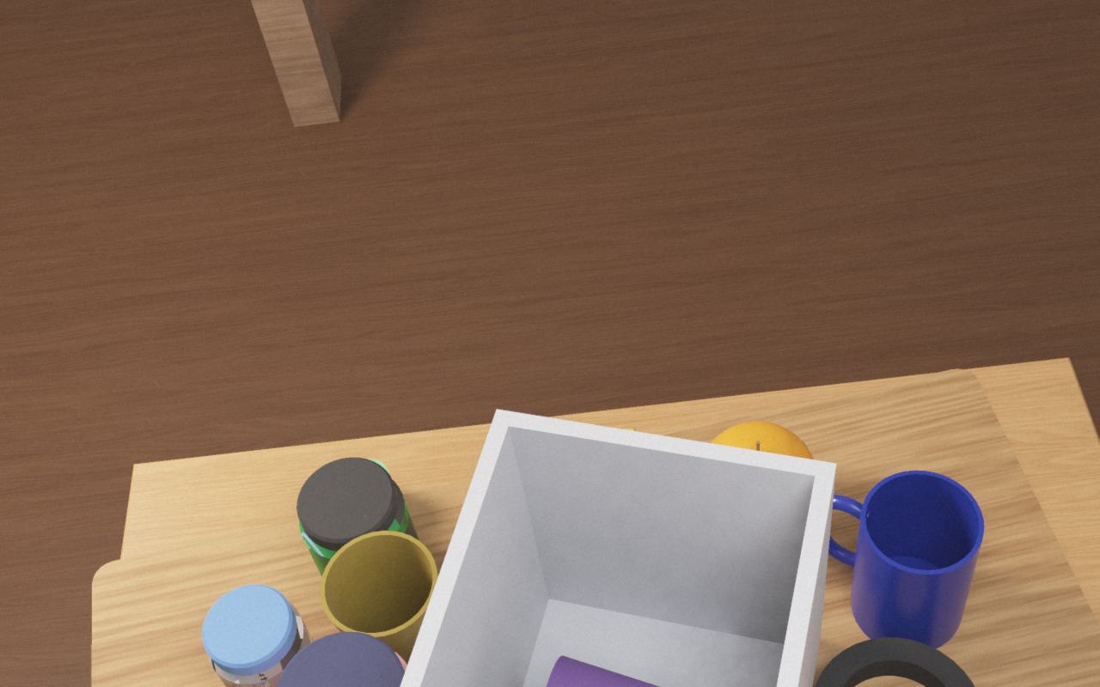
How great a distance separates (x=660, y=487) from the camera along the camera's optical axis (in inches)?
33.16

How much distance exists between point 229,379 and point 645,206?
0.729 metres

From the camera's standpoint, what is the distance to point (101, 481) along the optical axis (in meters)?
2.122

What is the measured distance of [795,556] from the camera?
865 millimetres

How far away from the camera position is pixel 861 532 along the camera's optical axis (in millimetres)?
893

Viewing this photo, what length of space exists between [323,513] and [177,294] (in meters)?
1.473

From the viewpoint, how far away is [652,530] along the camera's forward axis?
2.906 feet

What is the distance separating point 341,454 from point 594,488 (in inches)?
12.02

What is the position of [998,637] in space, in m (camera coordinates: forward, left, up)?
(0.952, -0.301, -0.198)

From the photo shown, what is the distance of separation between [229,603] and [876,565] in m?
0.416

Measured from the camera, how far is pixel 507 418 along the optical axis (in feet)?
2.742

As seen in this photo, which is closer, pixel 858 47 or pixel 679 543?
pixel 679 543

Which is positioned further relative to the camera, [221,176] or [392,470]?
[221,176]

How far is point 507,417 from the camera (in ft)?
2.743

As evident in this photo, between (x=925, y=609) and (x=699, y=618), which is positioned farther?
(x=699, y=618)

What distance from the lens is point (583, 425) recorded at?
32.55 inches

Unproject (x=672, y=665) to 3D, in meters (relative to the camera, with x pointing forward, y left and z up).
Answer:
(0.961, -0.083, -0.219)
